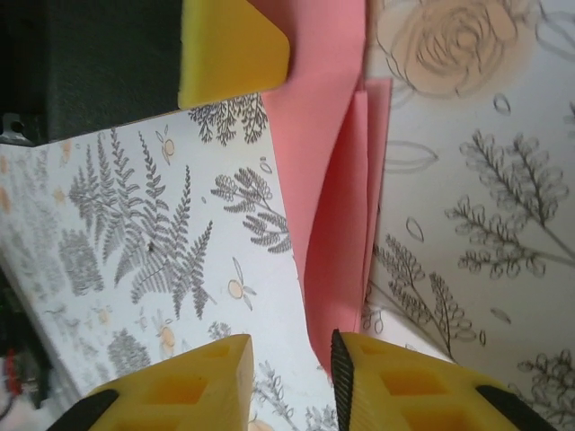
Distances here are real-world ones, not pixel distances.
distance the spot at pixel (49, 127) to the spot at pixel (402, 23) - 96 mm.
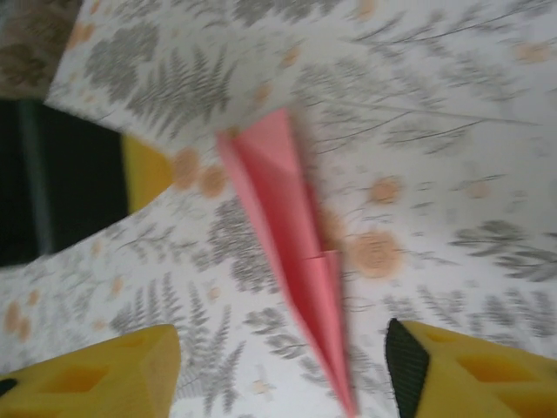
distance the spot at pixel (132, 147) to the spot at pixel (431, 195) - 155 mm.
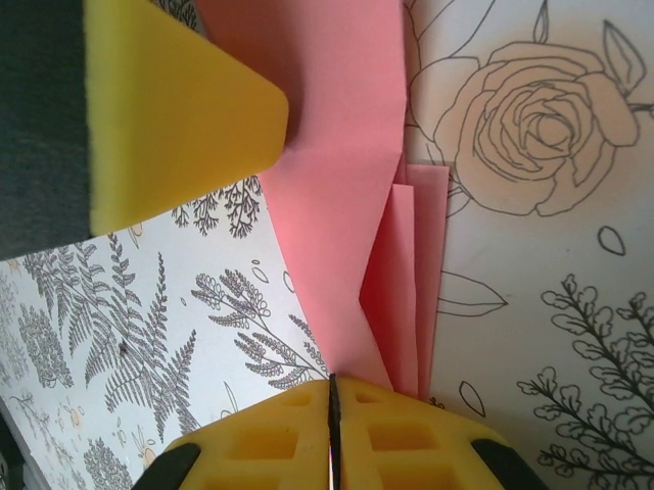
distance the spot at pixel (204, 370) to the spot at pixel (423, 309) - 83 mm.
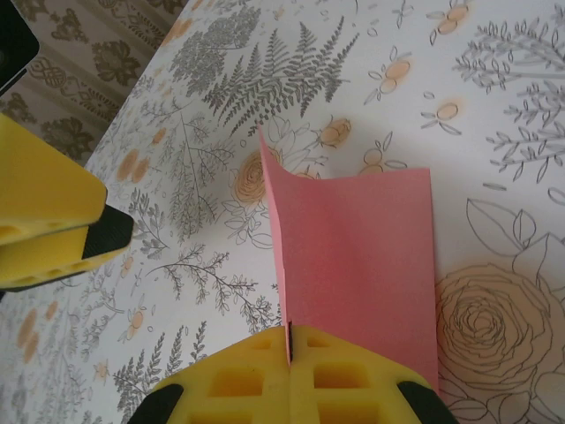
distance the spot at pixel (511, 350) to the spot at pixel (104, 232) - 165 mm.
